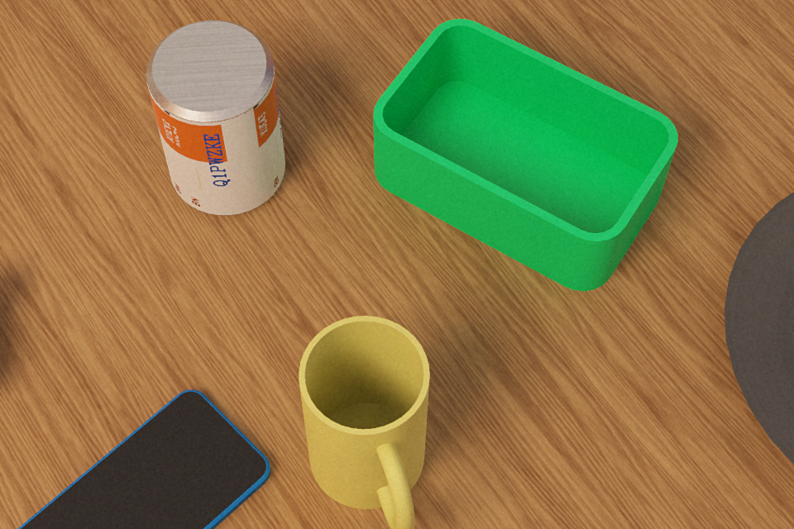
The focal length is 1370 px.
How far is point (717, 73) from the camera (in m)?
0.929
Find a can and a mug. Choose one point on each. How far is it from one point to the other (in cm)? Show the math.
Can: at (217, 116), depth ≈ 77.7 cm
Mug: at (366, 394), depth ≈ 79.3 cm
Offset across the image ≈ 18.0 cm
Depth offset = 79.3 - 77.7 = 1.6 cm
Straight-line distance = sqrt(offset across the image^2 + depth offset^2) = sqrt(18.0^2 + 1.6^2) = 18.1 cm
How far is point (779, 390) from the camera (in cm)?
79.9
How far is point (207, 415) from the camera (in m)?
0.794
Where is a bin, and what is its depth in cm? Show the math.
Position in the image: (522, 150)
Edges: (393, 81), (647, 218)
Span in pixels = sqrt((647 - 393)^2 + (218 - 81)^2) = 289 px
Actual span ≈ 17.8 cm
Depth = focal length * actual span / span in pixels = 1370 * 17.8 / 289 = 84.4 cm
